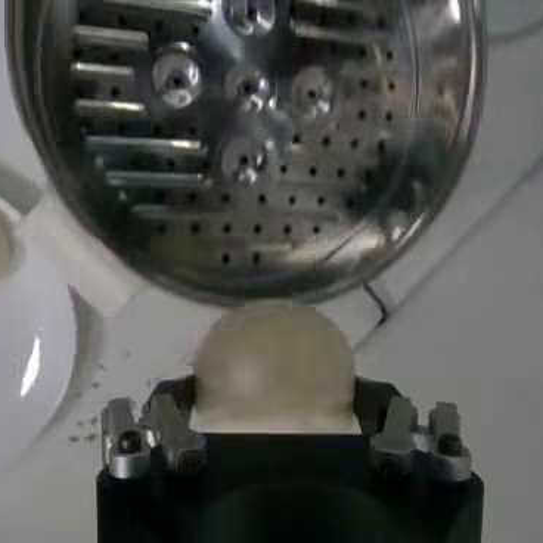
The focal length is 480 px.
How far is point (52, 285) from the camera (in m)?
0.471
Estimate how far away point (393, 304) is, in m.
0.592
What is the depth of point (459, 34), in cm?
31.6
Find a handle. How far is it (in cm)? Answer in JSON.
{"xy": [99, 276], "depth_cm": 35.4}
